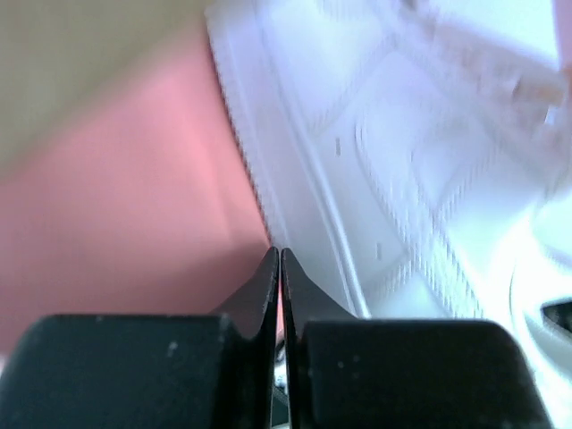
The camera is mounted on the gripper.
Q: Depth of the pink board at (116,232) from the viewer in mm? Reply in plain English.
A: Seen from the camera, the pink board at (116,232) lies at a depth of 113 mm.
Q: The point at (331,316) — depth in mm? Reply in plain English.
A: The camera depth at the point at (331,316) is 81 mm.
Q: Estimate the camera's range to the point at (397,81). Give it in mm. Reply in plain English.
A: In camera coordinates, the point at (397,81) has a depth of 152 mm.
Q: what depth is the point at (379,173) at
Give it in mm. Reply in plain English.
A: The point at (379,173) has a depth from the camera of 144 mm.
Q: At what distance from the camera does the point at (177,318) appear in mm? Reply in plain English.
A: The point at (177,318) appears at a camera distance of 35 mm.
